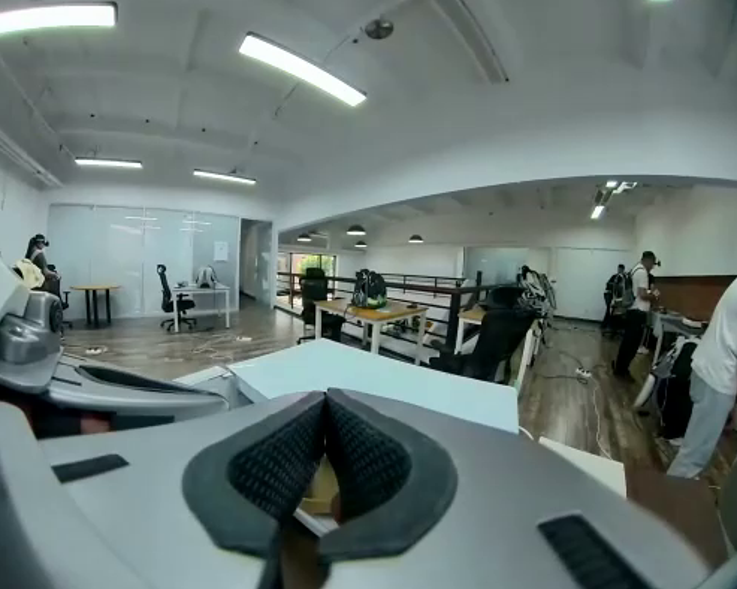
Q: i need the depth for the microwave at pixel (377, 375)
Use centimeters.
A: 40.0 centimeters
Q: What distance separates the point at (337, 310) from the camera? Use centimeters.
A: 238.0 centimeters
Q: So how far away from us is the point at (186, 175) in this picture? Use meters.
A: 3.460 meters
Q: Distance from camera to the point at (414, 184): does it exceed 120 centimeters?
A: yes
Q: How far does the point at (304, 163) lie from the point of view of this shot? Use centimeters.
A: 423.9 centimeters
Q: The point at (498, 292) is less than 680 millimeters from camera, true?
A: no
